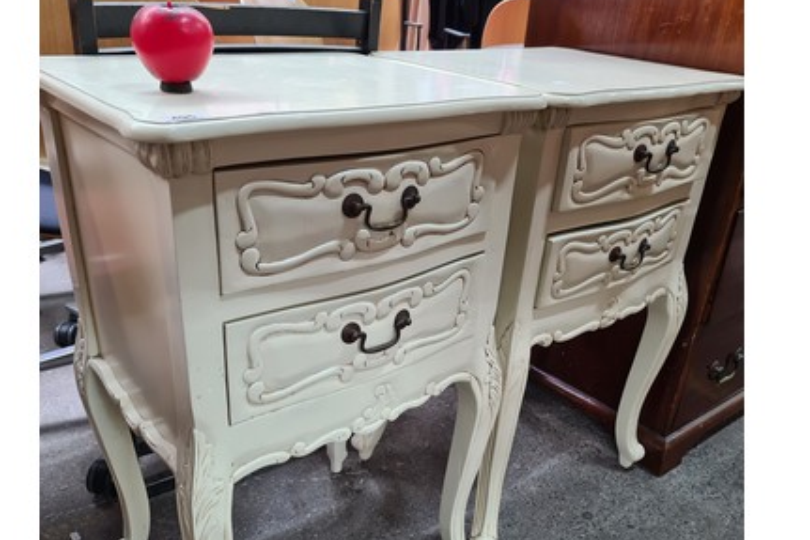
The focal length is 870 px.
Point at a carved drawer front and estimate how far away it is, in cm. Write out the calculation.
Position in the image: (356, 213)
Endpoints: (220, 236), (506, 175)
Size in the image = sqrt((506 - 220)**2 + (236 - 175)**2) = 292 px
True size ~ 29.1 cm
Depth = focal length * true size / size in the image = 870 * 29.1 / 292 = 86.7 cm
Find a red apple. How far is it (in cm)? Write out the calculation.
Position in the image: (173, 44)
Endpoints: (151, 6), (194, 79)
Size in the image = sqrt((194 - 151)**2 + (79 - 6)**2) = 85 px
True size ~ 7.6 cm
Depth = focal length * true size / size in the image = 870 * 7.6 / 85 = 77.8 cm
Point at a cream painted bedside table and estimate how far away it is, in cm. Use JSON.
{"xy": [277, 279], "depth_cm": 84.8}
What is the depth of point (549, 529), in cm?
143.2
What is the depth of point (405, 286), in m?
0.958
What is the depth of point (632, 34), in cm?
141.7
